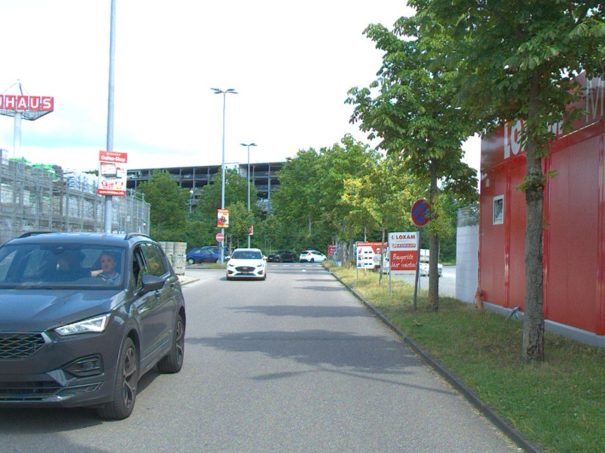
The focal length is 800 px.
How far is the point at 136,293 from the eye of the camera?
26.7 feet

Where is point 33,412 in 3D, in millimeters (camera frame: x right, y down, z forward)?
(-2374, 1565, 7225)

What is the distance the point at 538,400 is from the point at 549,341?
3.71 metres

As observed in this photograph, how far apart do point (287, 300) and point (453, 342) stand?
12.1 metres

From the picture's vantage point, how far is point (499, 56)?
9.65 metres

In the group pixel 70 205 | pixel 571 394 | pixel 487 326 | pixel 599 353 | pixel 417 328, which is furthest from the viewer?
pixel 70 205

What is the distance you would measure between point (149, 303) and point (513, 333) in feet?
20.4

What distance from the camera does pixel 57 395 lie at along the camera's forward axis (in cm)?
684

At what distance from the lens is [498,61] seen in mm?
9580

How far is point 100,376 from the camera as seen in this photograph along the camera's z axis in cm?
704

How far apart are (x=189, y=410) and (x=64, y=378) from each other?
1.30 m

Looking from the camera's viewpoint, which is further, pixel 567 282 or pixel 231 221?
pixel 231 221

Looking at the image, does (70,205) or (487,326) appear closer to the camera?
(487,326)

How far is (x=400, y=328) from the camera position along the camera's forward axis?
1463cm

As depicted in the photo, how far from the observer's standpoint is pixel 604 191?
33.6 ft

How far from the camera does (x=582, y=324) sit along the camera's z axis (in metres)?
11.0

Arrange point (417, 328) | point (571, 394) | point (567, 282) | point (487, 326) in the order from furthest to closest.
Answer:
point (417, 328)
point (487, 326)
point (567, 282)
point (571, 394)

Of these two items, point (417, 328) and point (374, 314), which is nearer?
point (417, 328)

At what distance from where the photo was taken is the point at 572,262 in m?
11.4

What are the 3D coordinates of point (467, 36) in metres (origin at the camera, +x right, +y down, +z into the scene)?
(2.13, -2.34, 10.32)

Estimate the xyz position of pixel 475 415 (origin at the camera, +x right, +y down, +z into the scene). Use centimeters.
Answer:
(163, 170, 745)

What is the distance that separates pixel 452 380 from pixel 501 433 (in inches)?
102

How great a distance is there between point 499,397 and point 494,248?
29.5 ft
